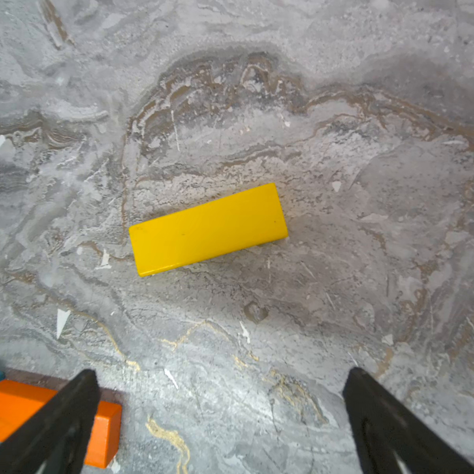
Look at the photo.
With a tolerance of 1 centimetre, is the gripper pointed at the yellow block @ (240, 221)?
no

For alignment with the orange block @ (14, 400), is a left correction of the hand required?
yes

How far ahead, along the approach direction, is the yellow block @ (240, 221) from the gripper fingers in cm?
~7.7 centimetres

Forward distance along the gripper's pointing direction, fingertips to the orange block @ (14, 400) in cm?
~4.3 centimetres

